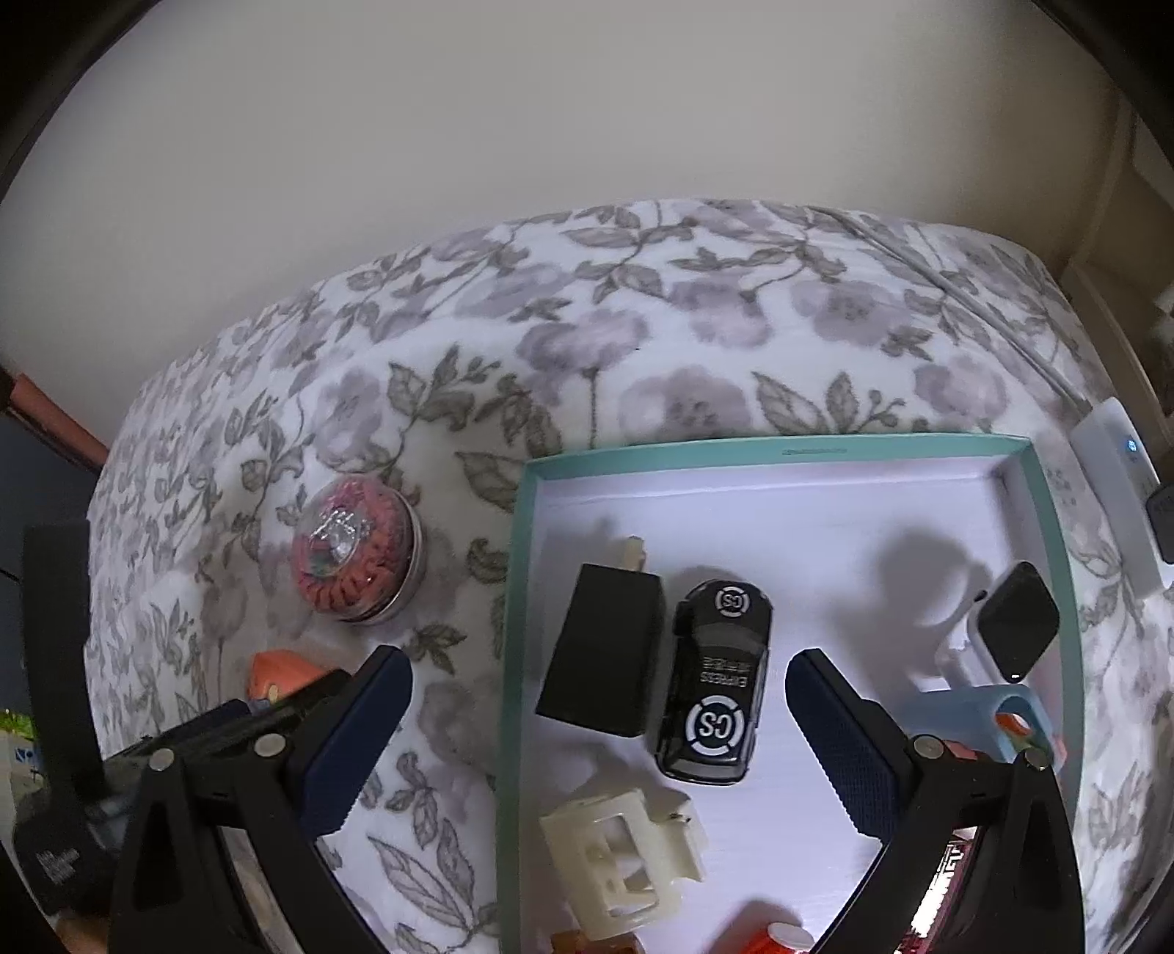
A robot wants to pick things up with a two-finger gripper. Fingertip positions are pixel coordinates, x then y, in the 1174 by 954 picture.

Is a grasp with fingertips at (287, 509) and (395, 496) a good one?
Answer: No

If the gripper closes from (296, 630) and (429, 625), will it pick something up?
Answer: No

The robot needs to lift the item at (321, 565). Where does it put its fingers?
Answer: [[329, 635], [404, 474]]

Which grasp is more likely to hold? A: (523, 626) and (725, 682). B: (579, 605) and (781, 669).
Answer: A

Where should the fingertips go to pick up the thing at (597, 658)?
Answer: [[551, 640], [690, 669]]

